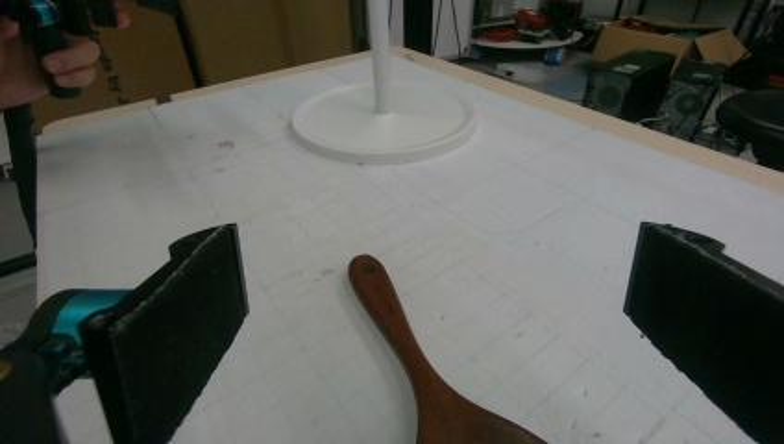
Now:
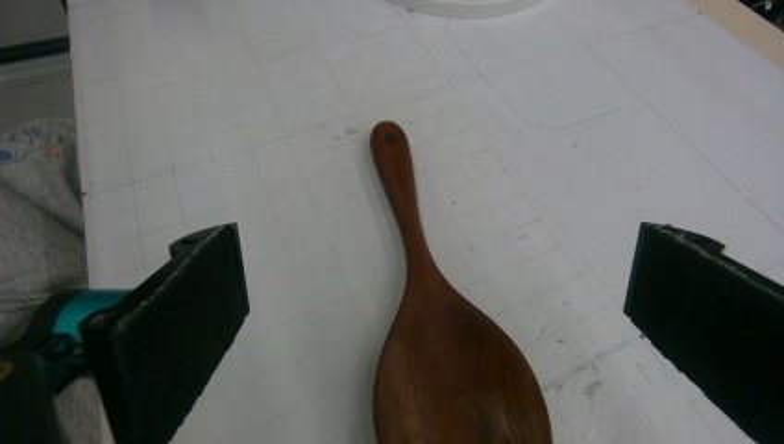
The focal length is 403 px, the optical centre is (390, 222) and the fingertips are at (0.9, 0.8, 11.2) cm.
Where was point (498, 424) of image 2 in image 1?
out of view
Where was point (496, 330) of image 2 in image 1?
[527, 437]
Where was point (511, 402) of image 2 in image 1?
out of view
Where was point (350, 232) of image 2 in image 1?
[346, 368]
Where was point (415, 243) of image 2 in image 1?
[416, 362]
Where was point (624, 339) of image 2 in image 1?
[658, 417]
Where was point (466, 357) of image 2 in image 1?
out of view
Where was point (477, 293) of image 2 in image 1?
[495, 402]
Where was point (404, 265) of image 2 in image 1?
[411, 389]
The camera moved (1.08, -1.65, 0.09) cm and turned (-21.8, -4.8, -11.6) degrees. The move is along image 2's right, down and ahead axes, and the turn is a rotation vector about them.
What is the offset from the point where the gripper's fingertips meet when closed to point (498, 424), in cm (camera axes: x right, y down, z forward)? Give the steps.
Same point in image 1: out of view, so can't triangulate
Depth by eye ≈ 16.6 cm
Right of the camera = (x - centre x) · depth / focal length = (498 - 390) · 16.6 / 403 = 4.4 cm
Down from the camera = (y - centre y) · depth / focal length = (424 - 222) · 16.6 / 403 = 8.3 cm
Offset = (right, down, depth) - fingertips = (4.4, 8.3, 16.6) - (0.9, 0.8, 11.2) = (3.5, 7.5, 5.4) cm
Would the fingertips close on that exact spot? no
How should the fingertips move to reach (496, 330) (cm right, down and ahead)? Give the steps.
Same point in image 1: (527, 437)
Lens distortion: small
Without the rotation = (527, 437) rotated by (21.8, 4.8, 11.6) degrees = (519, 293)
Parallax in y = 293 - 330 = -37 px
Pixels from centre = 293 - 222 = 71 px
Depth = (focal length · move down - pixels from centre · move ahead) / parallax = (403 · (-1.65) - 71 · 0.09) / (-37) = (-664.95 - 6.39) / (-37) = -671.34 / (-37) = 18.1 cm
Right of the camera = (x - centre x) · depth / focal length = (496 - 390) · 18.1 / 403 = 4.8 cm
Down from the camera = (y - centre y) · depth / focal length = (330 - 222) · 18.1 / 403 = 4.9 cm
Offset = (right, down, depth) - fingertips = (4.8, 4.9, 18.1) - (0.9, 0.8, 11.2) = (3.9, 4.1, 6.9) cm
Would the fingertips close on that exact spot? no
